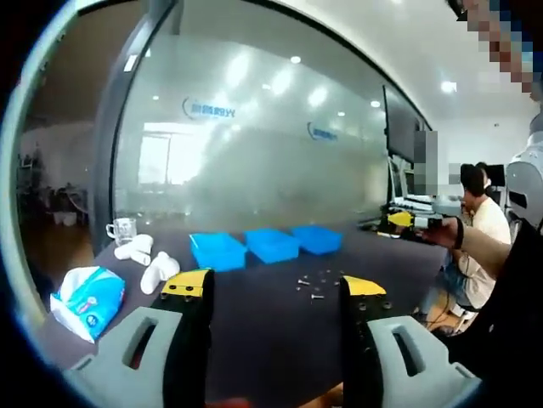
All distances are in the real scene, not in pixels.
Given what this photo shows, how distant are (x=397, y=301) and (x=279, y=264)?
31.0 centimetres

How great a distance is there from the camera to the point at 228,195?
2.488ft

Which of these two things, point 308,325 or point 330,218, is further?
point 330,218

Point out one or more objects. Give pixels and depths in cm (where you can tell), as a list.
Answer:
- seated person (482, 227)
- dark table (263, 324): 23.3 cm
- tissue pack (84, 297)
- glass mug (123, 229)

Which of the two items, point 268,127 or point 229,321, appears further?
point 268,127

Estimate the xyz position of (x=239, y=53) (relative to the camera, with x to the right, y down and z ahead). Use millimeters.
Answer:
(-170, -748, 663)

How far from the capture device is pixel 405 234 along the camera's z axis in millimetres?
663

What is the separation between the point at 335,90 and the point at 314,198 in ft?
2.451

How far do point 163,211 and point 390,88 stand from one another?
2380 millimetres

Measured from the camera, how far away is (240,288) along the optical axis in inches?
13.17

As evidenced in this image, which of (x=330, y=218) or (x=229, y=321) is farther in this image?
(x=330, y=218)

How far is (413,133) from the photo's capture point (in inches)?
33.76

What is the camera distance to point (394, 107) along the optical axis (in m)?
0.699

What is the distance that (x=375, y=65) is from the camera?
1.240 meters

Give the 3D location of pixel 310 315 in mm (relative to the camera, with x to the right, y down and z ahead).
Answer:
(63, 186, 253)

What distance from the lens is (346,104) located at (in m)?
1.036

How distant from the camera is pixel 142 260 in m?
0.345

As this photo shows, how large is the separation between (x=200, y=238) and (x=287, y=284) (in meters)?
0.292
